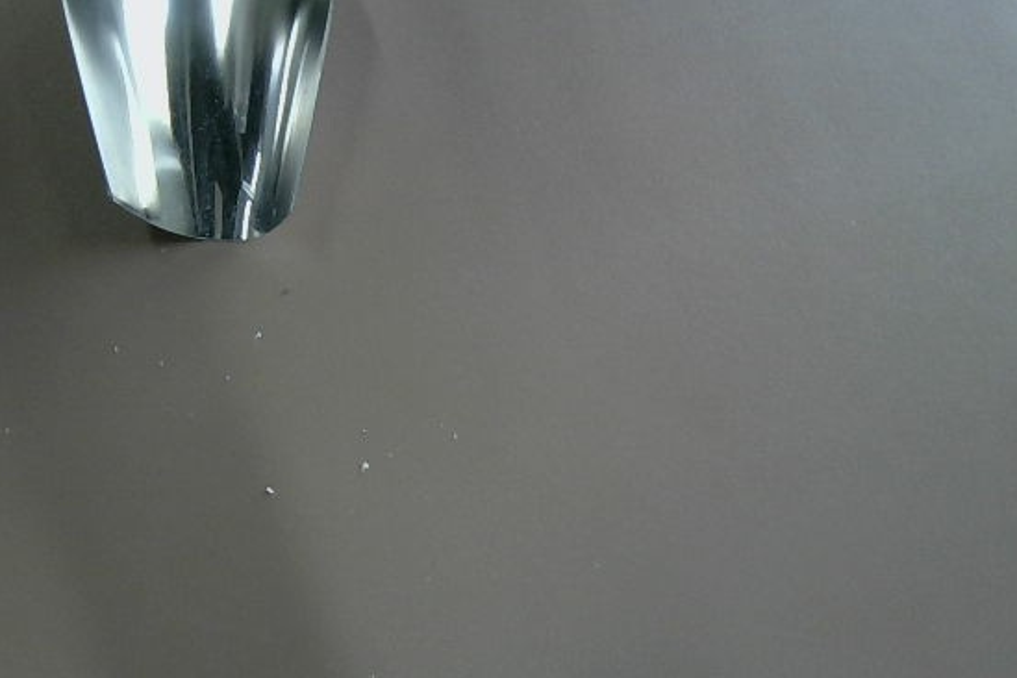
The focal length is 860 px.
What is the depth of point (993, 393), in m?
0.35
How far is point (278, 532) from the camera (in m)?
0.35
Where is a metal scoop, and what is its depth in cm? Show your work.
Position in the image: (199, 56)
Opposite edges: (75, 61), (323, 61)
Span in the image = 323 - 75 = 248 px
Actual span ~ 8.7 cm
Depth = focal length * actual span / span in the image = 860 * 8.7 / 248 = 30.2 cm
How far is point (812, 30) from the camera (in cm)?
34.5
